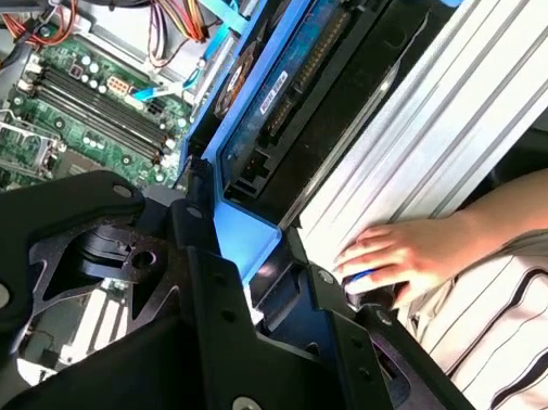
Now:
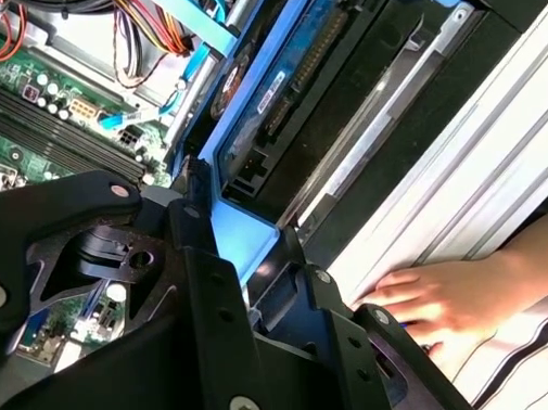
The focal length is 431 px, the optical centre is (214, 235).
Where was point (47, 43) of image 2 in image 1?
[89, 31]
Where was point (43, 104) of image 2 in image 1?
[86, 80]
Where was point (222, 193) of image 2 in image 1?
moved
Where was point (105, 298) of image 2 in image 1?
hidden
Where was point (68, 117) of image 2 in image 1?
[106, 91]
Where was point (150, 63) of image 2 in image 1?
[172, 48]
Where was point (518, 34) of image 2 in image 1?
[441, 23]
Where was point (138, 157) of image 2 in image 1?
[162, 125]
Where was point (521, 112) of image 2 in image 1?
[473, 92]
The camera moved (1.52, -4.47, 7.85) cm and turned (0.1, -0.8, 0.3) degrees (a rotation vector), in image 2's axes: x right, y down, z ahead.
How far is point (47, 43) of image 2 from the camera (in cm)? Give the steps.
In image 1: (89, 31)
Lens distortion: small
Without the rotation = (89, 31) rotated by (-0.1, 0.8, -0.3) degrees = (95, 33)
Disparity in x = 95 - 47 = 48 px
Pixels from centre = 95 - 214 = -119 px
Depth = (focal length · move right - pixels from centre · move ahead) / disparity = (431 · 1.52 - (-119) · 7.85) / 48 = (655.12 - (-934.15)) / 48 = 1589.27 / 48 = 33.1 cm
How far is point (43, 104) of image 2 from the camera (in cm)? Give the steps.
In image 1: (86, 80)
Lens distortion: small
Without the rotation = (86, 80) rotated by (-0.1, 0.8, -0.3) degrees = (92, 82)
Disparity in x = 92 - 43 = 49 px
Pixels from centre = 92 - 214 = -122 px
Depth = (focal length · move right - pixels from centre · move ahead) / disparity = (431 · 1.52 - (-122) · 7.85) / 49 = (655.12 - (-957.7)) / 49 = 1612.82 / 49 = 32.9 cm
